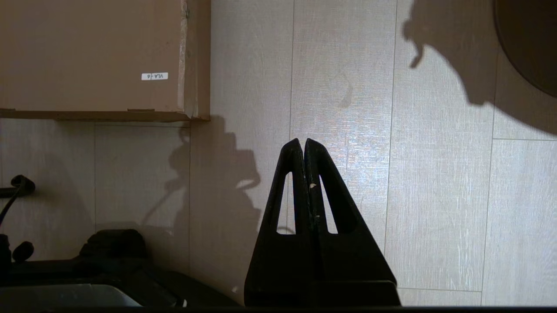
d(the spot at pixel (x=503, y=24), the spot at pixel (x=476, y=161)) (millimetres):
256
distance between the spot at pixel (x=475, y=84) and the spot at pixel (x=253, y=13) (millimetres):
440
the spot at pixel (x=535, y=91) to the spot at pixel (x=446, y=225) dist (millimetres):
297
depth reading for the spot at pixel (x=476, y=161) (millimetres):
526
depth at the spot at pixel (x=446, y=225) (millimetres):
540
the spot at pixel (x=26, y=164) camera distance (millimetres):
576
